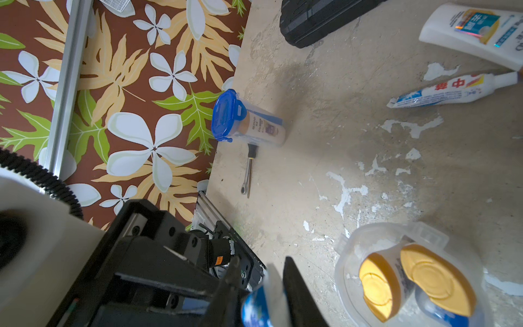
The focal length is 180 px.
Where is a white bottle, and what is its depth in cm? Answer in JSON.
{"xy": [445, 31], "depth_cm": 20.3}
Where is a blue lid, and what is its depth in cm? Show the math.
Pixel: (229, 110)
Opposite edges: (214, 137), (236, 98)
Apparent span = √((236 − 214)² + (137 − 98)²) = 45 px
Physical span ≈ 8.1 cm
Distance from the camera = focal length × physical span ÷ apparent span = 180 × 8.1 ÷ 45 = 32.4 cm
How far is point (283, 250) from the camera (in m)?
0.371
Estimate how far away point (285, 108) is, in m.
0.425
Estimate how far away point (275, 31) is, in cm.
49.6
